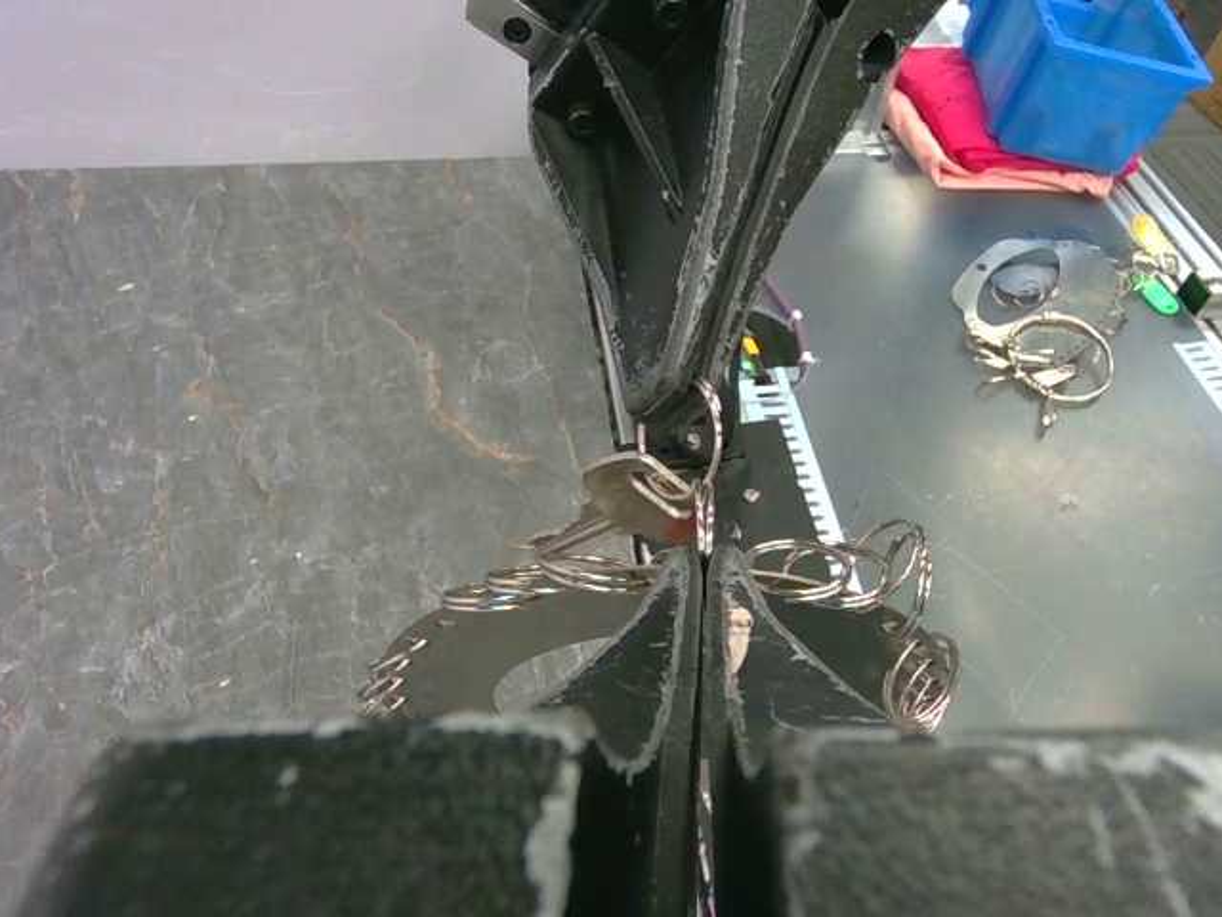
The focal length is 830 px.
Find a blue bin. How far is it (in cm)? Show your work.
Position in the image: (1087, 67)
Edge pixels: (982, 86), (1203, 86)
Size in the image = 1203 − 982 = 221 px
Physical size ≈ 18.8 cm
Depth = focal length × physical size / size in the image = 830 × 18.8 / 221 = 70.6 cm
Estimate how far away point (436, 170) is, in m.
0.712
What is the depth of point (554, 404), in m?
0.568
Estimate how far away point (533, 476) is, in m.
0.528
